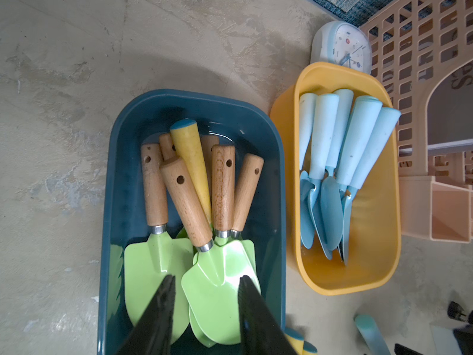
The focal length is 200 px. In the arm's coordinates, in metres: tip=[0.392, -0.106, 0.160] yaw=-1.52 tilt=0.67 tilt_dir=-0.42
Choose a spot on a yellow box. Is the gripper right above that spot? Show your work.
Yellow box: at (389, 215)
Spot straight below the gripper: (171, 237)
Gap right in the picture ~ 0.273 m
Gap up in the picture ~ 0.017 m
Picture right, in the arm's axes = (cos(yaw), sin(yaw)) = (cos(-1.52), sin(-1.52)) = (0.051, -0.999)
Picture up, in the arm's axes = (-sin(yaw), cos(yaw)) = (0.999, 0.051)
Move = gap right * picture right + gap up * picture up = 0.273 * (0.051, -0.999) + 0.017 * (0.999, 0.051) = (0.031, -0.272) m
New position = tip + move = (0.392, -0.106) + (0.031, -0.272) = (0.423, -0.378) m
Length of the move = sqrt(0.031**2 + (-0.272)**2) = 0.274 m
Lined up (within 0.02 m)? 0.274 >= 0.02, so no
